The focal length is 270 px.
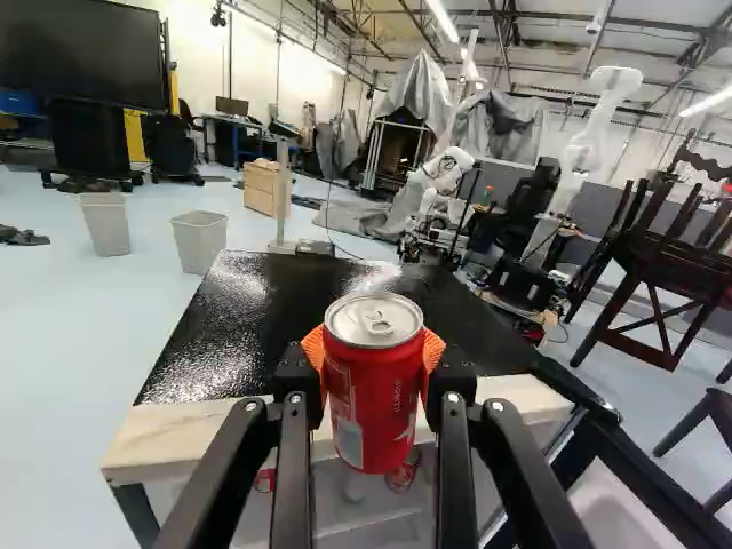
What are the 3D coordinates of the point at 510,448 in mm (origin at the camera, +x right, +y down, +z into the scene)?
(51, 62, 103)

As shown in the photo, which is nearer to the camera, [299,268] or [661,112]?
[299,268]

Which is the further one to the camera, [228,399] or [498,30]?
[498,30]

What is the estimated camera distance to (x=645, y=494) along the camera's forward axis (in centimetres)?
24.6

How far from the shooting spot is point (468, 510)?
0.275 ft

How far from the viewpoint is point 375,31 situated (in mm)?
6765

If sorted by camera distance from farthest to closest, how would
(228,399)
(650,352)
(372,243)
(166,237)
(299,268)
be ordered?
(372,243)
(166,237)
(650,352)
(299,268)
(228,399)

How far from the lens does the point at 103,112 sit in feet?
9.028

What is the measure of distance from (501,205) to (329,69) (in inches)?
275.80

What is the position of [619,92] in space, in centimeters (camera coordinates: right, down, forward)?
(121.4, -97.0, 132.2)

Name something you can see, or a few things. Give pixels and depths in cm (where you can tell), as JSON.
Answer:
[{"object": "upright red can", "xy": [373, 394]}, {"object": "fridge", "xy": [256, 315], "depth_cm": 35.4}]

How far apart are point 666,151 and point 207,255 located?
8737 mm

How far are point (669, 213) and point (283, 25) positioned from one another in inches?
302.37

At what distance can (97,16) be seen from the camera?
224.2 centimetres

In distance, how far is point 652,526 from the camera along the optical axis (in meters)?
0.235

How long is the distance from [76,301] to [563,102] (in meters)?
9.156

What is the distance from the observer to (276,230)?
3.005 meters

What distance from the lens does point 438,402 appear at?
132 millimetres
